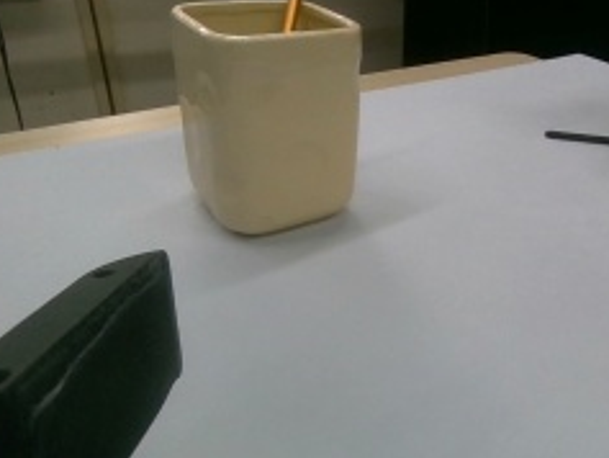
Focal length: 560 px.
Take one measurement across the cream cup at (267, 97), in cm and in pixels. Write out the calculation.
Actual size ≈ 13.6 cm
Opposite edges: (267, 1), (267, 232)
Size in the image = 232 − 1 = 231 px
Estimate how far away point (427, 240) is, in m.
0.320
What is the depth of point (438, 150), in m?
0.427
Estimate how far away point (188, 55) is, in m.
0.275
